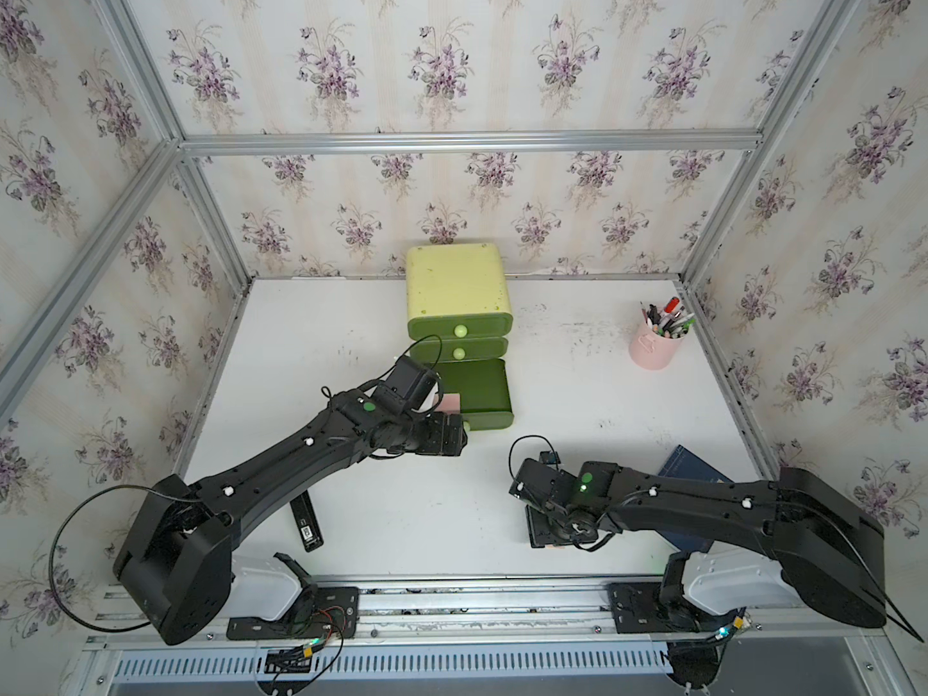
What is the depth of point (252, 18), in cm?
81.2
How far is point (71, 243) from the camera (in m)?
0.719
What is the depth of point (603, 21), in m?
0.834
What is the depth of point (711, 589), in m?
0.594
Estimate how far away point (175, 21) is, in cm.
80.7
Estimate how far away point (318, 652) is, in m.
0.708
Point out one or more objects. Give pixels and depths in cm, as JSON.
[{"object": "pens in cup", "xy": [671, 320], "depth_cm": 101.2}]
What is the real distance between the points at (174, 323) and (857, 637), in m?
1.333
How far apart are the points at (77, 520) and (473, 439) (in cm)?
64.5
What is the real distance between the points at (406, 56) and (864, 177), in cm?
82.0
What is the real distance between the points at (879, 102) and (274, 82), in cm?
103.8
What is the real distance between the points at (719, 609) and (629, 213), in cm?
83.5
